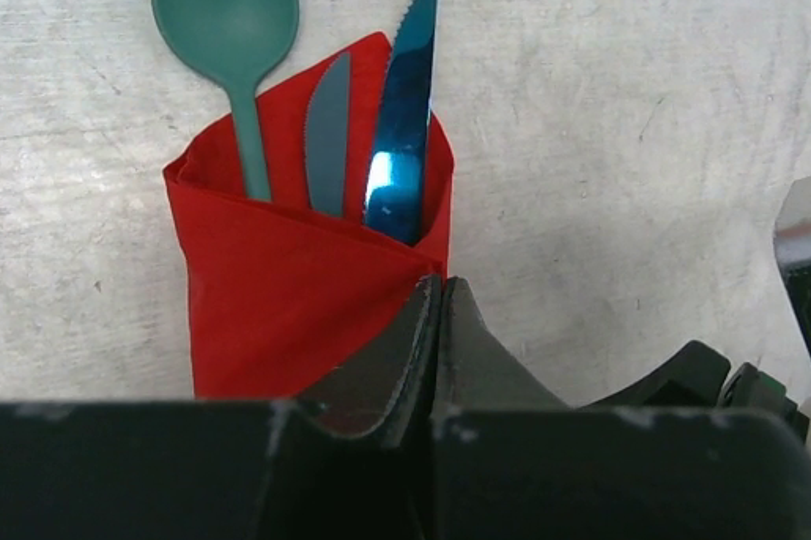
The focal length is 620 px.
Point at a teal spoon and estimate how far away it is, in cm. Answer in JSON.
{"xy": [229, 7], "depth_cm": 19.0}
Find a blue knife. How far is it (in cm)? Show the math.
Pixel: (402, 101)
Edge pixels: (381, 108), (431, 112)
Size in the image = sqrt((431 - 381)**2 + (112 - 108)**2) = 50 px
Physical size ~ 1.7 cm
Depth = focal length * physical size / size in the image = 620 * 1.7 / 50 = 21.1 cm
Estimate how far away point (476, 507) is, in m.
0.030
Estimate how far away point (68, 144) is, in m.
0.179
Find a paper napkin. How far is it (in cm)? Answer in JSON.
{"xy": [285, 290], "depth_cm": 18.3}
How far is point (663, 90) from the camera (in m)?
0.259
